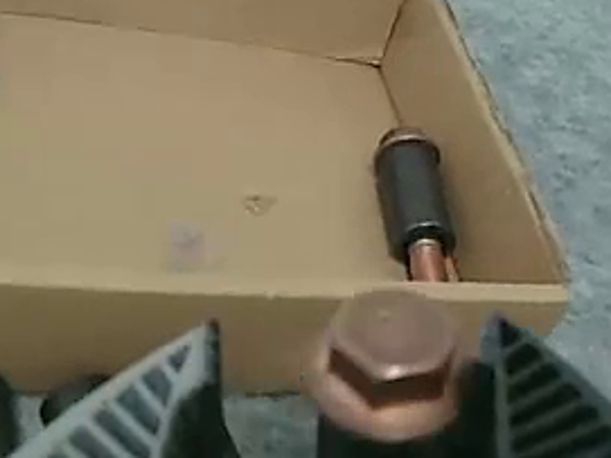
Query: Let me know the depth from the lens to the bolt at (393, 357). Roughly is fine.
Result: Around 11cm
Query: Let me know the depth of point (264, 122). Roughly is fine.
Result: Around 34cm
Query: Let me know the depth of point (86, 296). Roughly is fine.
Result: Around 22cm
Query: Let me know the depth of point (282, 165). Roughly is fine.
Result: Around 33cm
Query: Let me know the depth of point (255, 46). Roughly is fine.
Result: Around 37cm
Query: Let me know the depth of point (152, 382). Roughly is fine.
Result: Around 12cm
